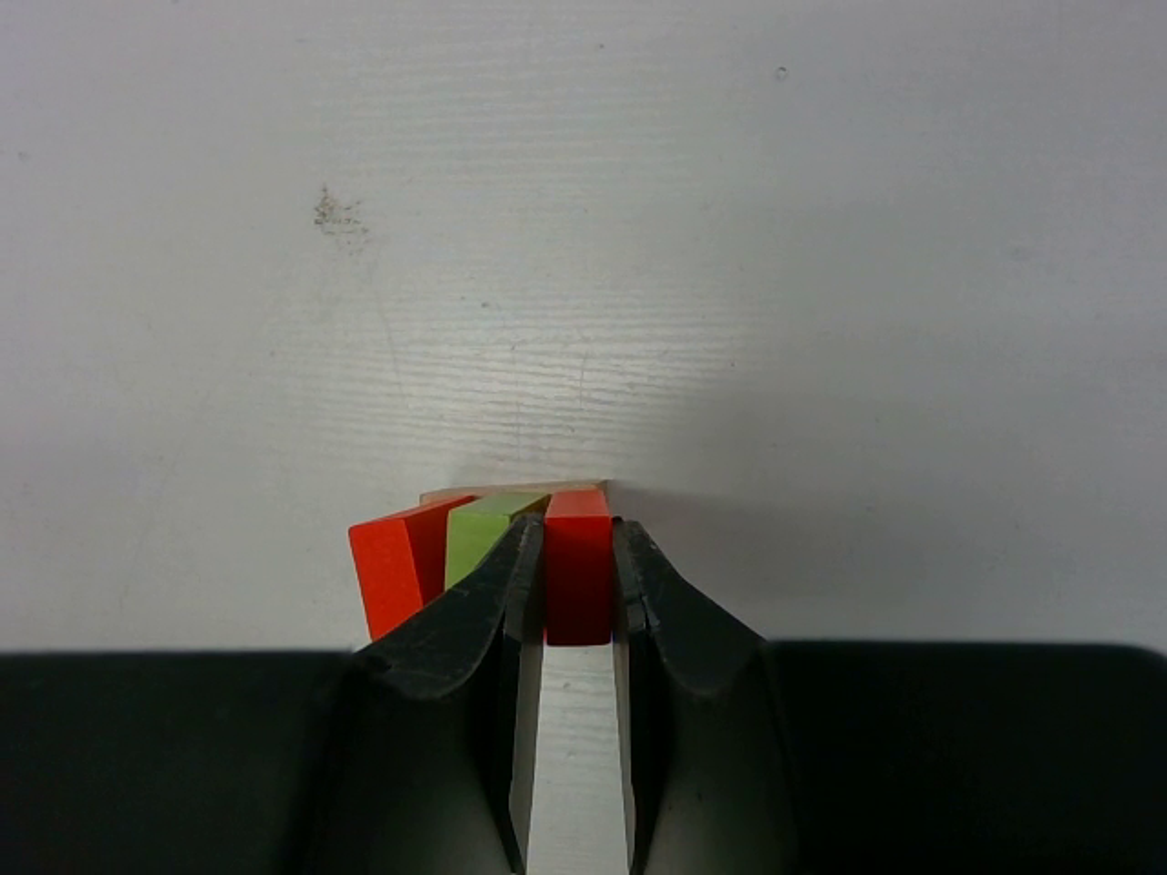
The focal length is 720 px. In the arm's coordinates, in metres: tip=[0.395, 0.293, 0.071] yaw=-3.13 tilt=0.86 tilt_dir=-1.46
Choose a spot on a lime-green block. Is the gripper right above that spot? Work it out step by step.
Lime-green block: at (476, 524)
Spot straight below the gripper: (577, 535)
Error right in the image ~ -0.019 m
Error up in the image ~ 0.002 m
Image right, in the arm's axes = (cos(yaw), sin(yaw)) = (cos(-3.13), sin(-3.13)) = (-1.000, -0.012)
Image up, in the arm's axes = (-sin(yaw), cos(yaw)) = (0.012, -1.000)
Move = error right * image right + error up * image up = -0.019 * (-1.000, -0.012) + 0.002 * (0.012, -1.000) = (0.019, -0.002) m
Target = tip + move = (0.395, 0.293) + (0.019, -0.002) = (0.414, 0.291) m
Length of the move = sqrt(0.019**2 + (-0.002)**2) = 0.019 m
Lined up (within 0.02 m)? 0.019 < 0.02, so yes
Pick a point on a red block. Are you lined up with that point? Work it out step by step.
Red block: at (577, 524)
Spot straight below the gripper: (577, 535)
Error right in the image ~ 0.002 m
Error up in the image ~ 0.004 m
Image right, in the arm's axes = (cos(yaw), sin(yaw)) = (cos(-3.13), sin(-3.13)) = (-1.000, -0.012)
Image up, in the arm's axes = (-sin(yaw), cos(yaw)) = (0.012, -1.000)
Move = error right * image right + error up * image up = 0.002 * (-1.000, -0.012) + 0.004 * (0.012, -1.000) = (-0.002, -0.004) m
Target = tip + move = (0.395, 0.293) + (-0.002, -0.004) = (0.393, 0.289) m
Length of the move = sqrt((-0.002)**2 + (-0.004)**2) = 0.004 m
Lined up (within 0.02 m)? 0.004 < 0.02, so yes
